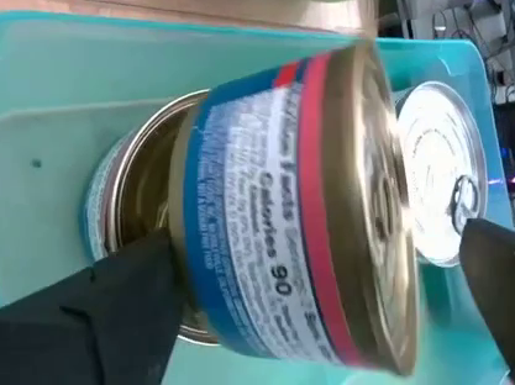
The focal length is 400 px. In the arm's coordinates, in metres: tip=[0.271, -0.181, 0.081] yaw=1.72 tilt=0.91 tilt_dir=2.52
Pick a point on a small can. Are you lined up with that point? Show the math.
Small can: at (288, 183)
Going straight down, the gripper lands at: (327, 234)
Gap right in the image ~ -0.027 m
Gap up in the image ~ 0.008 m
Image right, in the arm's axes = (cos(yaw), sin(yaw)) = (cos(1.72), sin(1.72)) = (-0.149, 0.989)
Image up, in the arm's axes = (-sin(yaw), cos(yaw)) = (-0.989, -0.149)
Move = gap right * image right + gap up * image up = -0.027 * (-0.149, 0.989) + 0.008 * (-0.989, -0.149) = (-0.004, -0.028) m
Goal = tip + move = (0.271, -0.181) + (-0.004, -0.028) = (0.267, -0.209) m
Length of the move = sqrt((-0.004)**2 + (-0.028)**2) = 0.028 m
Lined up (within 0.02 m)? 0.028 >= 0.02, so no
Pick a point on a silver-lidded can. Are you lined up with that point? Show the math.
Silver-lidded can: at (126, 205)
Going straight down, the gripper lands at: (327, 234)
Gap right in the image ~ -0.041 m
Gap up in the image ~ 0.007 m
Image right, in the arm's axes = (cos(yaw), sin(yaw)) = (cos(1.72), sin(1.72)) = (-0.149, 0.989)
Image up, in the arm's axes = (-sin(yaw), cos(yaw)) = (-0.989, -0.149)
Move = gap right * image right + gap up * image up = -0.041 * (-0.149, 0.989) + 0.007 * (-0.989, -0.149) = (-0.001, -0.042) m
Goal = tip + move = (0.271, -0.181) + (-0.001, -0.042) = (0.270, -0.223) m
Length of the move = sqrt((-0.001)**2 + (-0.042)**2) = 0.042 m
Lined up (within 0.02 m)? 0.042 >= 0.02, so no
